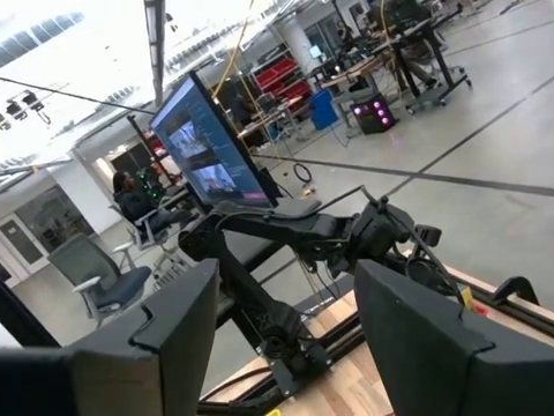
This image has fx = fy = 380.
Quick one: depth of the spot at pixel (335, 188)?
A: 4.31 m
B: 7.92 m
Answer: A
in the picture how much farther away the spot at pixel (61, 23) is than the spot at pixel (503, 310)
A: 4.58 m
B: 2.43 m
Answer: B
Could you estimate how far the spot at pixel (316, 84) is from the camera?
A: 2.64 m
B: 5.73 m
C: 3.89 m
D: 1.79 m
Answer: B
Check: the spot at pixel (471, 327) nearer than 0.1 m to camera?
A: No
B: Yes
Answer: B
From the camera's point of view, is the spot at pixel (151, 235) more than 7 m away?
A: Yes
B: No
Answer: B
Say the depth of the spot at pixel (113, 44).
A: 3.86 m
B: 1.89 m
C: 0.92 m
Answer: A
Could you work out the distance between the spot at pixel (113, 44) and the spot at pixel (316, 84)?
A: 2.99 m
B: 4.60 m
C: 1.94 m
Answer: A
